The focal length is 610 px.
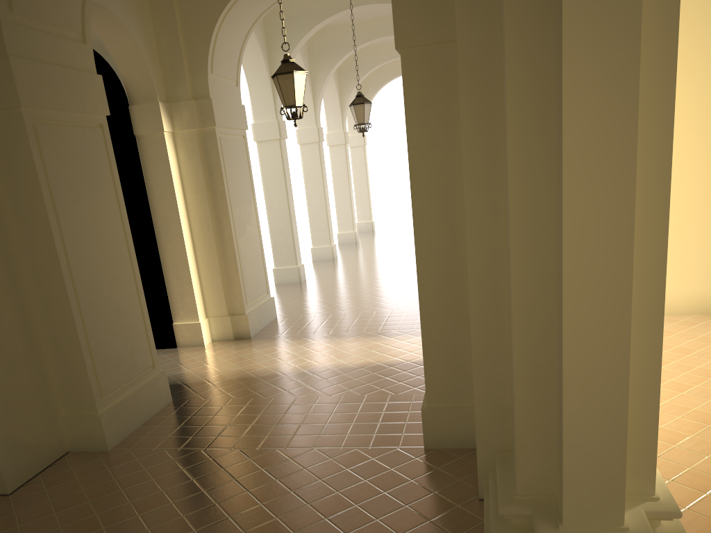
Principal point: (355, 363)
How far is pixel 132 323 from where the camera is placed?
7378mm

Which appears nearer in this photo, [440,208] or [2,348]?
[440,208]

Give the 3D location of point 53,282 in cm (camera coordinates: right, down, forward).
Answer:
(-310, -84, 625)

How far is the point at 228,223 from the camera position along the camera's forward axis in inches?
408

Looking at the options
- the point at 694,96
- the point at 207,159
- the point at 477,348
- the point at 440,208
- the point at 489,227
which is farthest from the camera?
the point at 207,159

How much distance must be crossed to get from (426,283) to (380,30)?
14.5 meters

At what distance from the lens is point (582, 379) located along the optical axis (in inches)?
134

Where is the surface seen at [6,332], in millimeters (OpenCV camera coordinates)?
(-3461, -311, 6032)

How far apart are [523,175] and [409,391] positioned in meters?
4.33

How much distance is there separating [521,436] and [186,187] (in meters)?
8.14

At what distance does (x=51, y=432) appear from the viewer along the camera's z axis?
6.58m

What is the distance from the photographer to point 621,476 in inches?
139

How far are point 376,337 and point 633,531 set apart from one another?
6.74 meters

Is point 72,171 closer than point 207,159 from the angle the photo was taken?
Yes

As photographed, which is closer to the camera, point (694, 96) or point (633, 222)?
point (633, 222)

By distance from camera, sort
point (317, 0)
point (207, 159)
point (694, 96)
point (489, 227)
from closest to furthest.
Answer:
1. point (489, 227)
2. point (694, 96)
3. point (207, 159)
4. point (317, 0)

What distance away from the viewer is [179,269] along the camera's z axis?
1039cm

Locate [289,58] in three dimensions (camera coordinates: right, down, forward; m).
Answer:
(-0.85, -3.94, 7.85)

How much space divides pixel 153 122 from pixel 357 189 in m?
17.3

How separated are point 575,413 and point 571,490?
1.63ft

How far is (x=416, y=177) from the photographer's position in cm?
524

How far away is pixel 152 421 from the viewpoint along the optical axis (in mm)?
7476

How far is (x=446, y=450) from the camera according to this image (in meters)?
5.92
